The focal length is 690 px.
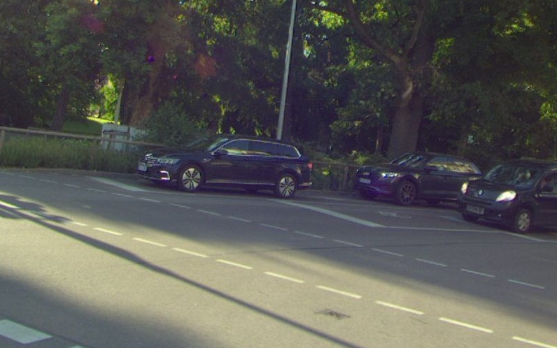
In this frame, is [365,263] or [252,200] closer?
[365,263]

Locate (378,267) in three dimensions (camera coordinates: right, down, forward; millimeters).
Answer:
(1366, 1226, 9583)

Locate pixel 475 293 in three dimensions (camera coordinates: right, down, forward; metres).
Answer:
(2.45, 1.42, 8.77)

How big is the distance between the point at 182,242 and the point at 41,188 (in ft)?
17.4

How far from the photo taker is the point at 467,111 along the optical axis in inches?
1031

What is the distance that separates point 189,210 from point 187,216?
0.76 metres

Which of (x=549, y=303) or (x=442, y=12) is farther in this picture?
(x=442, y=12)

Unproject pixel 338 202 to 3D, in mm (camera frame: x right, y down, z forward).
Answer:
(1651, 744, 19273)

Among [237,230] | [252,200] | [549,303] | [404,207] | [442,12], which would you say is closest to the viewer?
[549,303]

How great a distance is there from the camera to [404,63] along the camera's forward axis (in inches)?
1030

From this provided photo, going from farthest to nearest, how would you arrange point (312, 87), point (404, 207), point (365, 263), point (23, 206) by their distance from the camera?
1. point (312, 87)
2. point (404, 207)
3. point (23, 206)
4. point (365, 263)

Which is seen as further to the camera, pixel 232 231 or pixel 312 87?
pixel 312 87

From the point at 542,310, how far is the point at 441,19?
61.1ft

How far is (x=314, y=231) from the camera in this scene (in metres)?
12.5

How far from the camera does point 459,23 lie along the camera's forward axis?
89.9 feet

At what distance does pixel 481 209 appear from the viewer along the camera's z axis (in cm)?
1709

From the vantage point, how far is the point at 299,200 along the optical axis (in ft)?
59.9

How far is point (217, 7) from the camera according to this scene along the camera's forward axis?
30.5m

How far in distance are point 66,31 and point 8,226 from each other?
11659mm

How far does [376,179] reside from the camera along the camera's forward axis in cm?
2065

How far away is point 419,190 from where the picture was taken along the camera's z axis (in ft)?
68.5

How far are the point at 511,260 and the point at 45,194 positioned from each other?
27.5 ft

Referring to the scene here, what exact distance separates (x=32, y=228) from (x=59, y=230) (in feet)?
1.15
